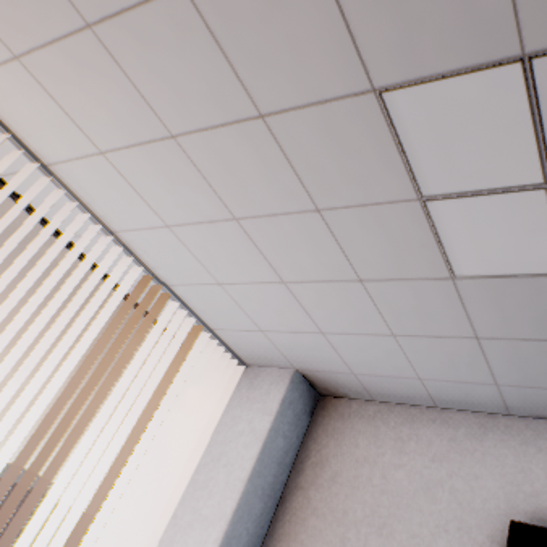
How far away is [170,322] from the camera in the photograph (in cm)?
408

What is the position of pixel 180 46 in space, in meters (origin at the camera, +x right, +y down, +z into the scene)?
(-0.32, -0.82, 2.01)

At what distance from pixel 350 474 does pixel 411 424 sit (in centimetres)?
55

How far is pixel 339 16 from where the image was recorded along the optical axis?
5.39ft

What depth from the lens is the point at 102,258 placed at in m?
3.65

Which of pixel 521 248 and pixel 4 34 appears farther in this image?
pixel 4 34

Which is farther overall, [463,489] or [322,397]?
[322,397]

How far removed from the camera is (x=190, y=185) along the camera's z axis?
2.64 m

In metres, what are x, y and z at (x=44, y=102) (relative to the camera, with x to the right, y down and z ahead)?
(-1.02, -0.77, 2.61)

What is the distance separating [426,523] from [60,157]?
115 inches

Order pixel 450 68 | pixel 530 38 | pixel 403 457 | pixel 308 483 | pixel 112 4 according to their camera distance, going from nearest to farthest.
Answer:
pixel 530 38 < pixel 450 68 < pixel 112 4 < pixel 403 457 < pixel 308 483

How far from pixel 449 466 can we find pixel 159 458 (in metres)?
2.14

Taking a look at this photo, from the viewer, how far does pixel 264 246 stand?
9.15 ft

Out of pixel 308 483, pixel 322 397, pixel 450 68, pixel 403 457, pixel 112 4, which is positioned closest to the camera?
pixel 450 68

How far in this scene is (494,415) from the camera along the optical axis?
3219 millimetres

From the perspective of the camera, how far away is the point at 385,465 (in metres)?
3.40

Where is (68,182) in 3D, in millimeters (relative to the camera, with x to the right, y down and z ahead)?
(-1082, -490, 3069)

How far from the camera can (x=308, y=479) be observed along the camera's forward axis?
3654 millimetres

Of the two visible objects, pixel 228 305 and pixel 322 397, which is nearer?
pixel 228 305

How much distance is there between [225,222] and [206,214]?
107 millimetres

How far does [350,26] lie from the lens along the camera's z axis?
165 cm

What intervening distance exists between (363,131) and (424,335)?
4.46 feet

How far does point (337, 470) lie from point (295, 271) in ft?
5.30
